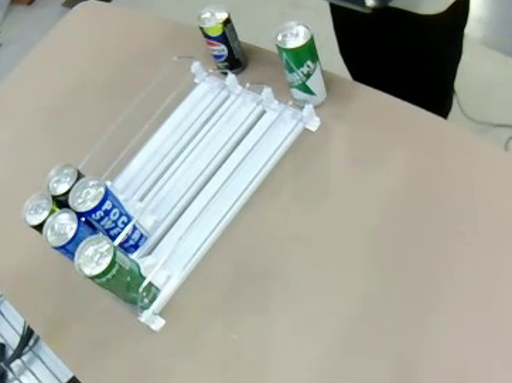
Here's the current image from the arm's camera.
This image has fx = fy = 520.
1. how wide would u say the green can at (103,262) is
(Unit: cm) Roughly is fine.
5 cm
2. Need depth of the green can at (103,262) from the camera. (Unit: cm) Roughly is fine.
58 cm
